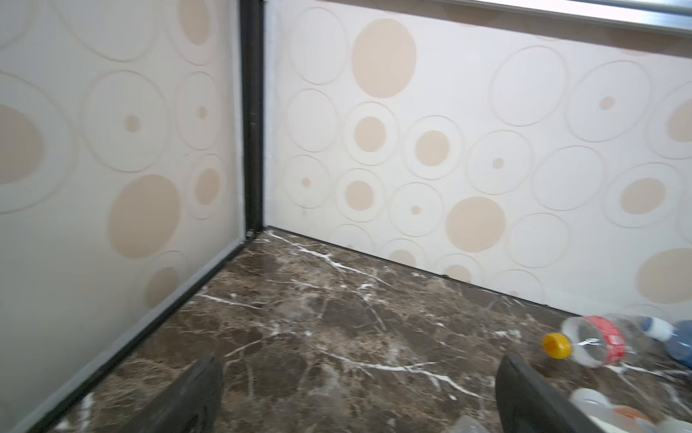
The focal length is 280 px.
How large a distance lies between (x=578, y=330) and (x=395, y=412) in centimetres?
29.0

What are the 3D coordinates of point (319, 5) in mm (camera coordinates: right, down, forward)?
(-40, -309, 433)

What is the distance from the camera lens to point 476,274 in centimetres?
53.9

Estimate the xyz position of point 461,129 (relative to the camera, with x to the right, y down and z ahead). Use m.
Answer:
(0.194, -0.135, 0.451)

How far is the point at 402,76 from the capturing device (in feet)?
1.452

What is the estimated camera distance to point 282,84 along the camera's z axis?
0.496m

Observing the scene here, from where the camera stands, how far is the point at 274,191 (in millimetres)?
583

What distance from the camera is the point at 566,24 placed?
0.362m

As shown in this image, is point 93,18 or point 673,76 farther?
point 673,76

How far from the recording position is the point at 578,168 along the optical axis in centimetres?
42.9

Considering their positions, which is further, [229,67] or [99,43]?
[229,67]

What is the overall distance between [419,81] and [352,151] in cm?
15.8

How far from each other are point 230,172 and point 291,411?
1.249 feet

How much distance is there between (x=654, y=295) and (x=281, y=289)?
0.649 meters

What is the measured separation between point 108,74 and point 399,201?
1.414 feet

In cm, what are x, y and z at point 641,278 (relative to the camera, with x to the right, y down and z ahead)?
(52.2, 10.2, 46.5)

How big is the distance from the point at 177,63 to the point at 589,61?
55.7 cm

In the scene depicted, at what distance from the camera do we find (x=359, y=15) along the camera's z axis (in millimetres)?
424

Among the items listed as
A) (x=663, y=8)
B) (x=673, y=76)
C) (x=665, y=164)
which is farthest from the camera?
(x=665, y=164)

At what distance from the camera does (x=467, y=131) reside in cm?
45.1

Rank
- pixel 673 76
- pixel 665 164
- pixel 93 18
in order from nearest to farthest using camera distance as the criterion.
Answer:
pixel 93 18
pixel 673 76
pixel 665 164

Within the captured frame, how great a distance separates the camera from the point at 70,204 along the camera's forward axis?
0.282m

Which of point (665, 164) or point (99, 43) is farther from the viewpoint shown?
point (665, 164)
